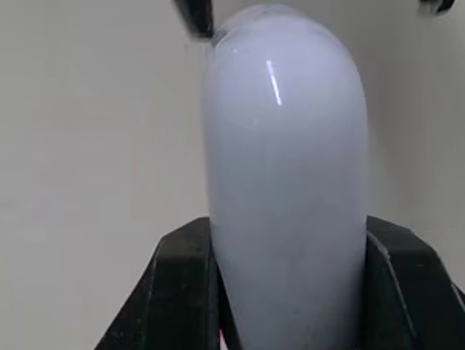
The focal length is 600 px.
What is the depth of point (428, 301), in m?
0.067
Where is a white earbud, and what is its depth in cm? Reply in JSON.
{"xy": [285, 105], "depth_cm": 6.9}
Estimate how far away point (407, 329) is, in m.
0.064
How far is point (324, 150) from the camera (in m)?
0.070
